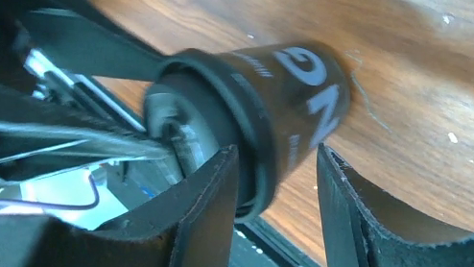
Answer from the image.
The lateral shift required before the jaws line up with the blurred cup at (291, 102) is 0.7 centimeters right.
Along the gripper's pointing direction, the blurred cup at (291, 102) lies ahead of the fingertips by 3.4 centimeters.
